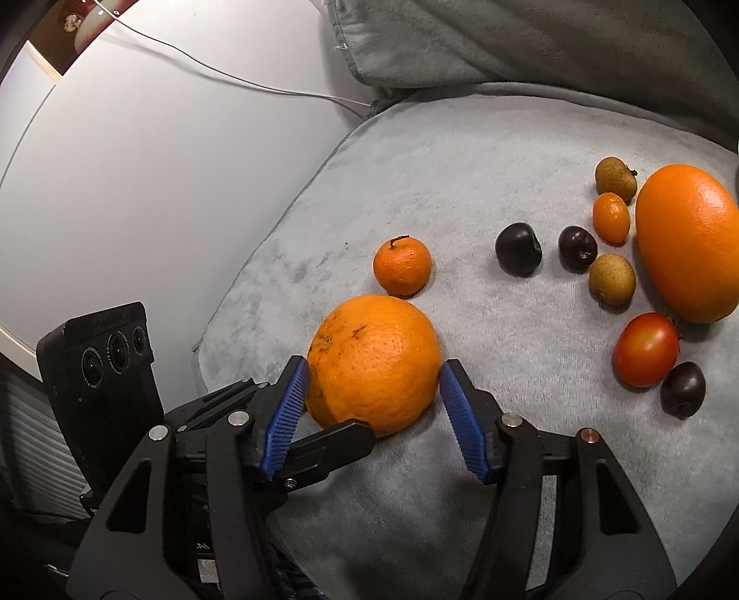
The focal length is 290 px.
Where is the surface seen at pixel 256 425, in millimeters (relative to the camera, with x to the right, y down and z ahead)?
(-34, 40, 73)

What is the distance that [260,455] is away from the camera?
0.205ft

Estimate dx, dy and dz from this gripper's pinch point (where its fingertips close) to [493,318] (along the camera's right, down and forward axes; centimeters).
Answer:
(6.2, -2.2, 1.0)

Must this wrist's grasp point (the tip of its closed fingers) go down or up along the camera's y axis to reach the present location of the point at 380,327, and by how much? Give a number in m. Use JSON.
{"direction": "up", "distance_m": 0.022}

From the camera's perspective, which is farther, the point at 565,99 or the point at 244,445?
the point at 565,99

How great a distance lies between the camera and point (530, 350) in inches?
4.71

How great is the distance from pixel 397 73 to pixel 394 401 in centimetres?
34.9

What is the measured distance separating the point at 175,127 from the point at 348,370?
322mm

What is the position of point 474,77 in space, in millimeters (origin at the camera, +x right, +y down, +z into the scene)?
(114, -239, 236)

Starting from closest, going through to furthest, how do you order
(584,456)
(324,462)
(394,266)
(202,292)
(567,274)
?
(584,456), (324,462), (567,274), (394,266), (202,292)

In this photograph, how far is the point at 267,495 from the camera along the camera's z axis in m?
0.078

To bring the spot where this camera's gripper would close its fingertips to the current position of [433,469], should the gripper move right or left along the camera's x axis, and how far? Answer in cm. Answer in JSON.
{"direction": "right", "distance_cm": 2.8}

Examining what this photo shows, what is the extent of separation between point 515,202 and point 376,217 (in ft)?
0.373

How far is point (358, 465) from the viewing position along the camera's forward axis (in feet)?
0.438

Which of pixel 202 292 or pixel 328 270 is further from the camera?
pixel 202 292

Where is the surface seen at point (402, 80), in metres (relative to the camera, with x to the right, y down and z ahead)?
(0.037, -0.259, 0.277)

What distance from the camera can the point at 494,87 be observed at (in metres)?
0.230

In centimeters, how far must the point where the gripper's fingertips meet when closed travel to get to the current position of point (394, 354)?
2.6

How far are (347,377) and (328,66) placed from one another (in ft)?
1.305

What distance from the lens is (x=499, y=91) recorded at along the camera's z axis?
0.748ft

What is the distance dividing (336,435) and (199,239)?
29.7cm

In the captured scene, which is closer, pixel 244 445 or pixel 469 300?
pixel 244 445

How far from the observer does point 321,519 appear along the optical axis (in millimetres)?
124

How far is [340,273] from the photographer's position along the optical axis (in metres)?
0.221

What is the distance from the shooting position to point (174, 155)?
0.772ft

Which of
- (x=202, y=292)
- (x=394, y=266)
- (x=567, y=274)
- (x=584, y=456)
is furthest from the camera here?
(x=202, y=292)

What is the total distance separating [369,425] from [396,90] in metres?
0.382
